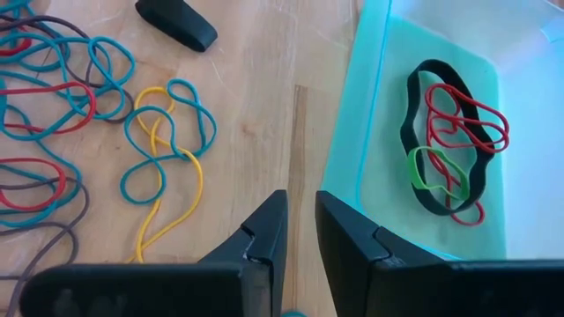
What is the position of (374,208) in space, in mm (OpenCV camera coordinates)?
(69, 38, 209)

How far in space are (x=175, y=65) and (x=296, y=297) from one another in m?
0.17

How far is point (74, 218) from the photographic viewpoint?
0.15 metres

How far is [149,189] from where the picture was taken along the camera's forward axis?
0.17 meters

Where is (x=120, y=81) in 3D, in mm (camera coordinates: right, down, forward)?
(-104, -49, 185)

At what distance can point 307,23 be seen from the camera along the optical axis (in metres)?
0.25

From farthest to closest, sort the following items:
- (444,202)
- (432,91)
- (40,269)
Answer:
(432,91)
(444,202)
(40,269)

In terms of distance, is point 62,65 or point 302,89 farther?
point 302,89

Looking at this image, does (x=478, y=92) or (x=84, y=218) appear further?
(x=478, y=92)

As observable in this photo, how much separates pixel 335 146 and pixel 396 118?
6.9cm

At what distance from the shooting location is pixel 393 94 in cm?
25.3

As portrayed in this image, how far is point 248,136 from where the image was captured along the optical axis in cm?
20.0

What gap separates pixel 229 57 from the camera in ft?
0.72

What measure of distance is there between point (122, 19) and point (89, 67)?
0.155 feet

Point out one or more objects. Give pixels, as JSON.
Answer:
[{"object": "blue band", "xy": [163, 140]}, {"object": "small green band", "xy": [433, 172]}, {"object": "wide dark band", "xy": [409, 132]}]

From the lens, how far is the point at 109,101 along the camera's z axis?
0.593ft

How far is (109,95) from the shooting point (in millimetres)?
182

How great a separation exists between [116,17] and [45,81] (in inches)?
2.62
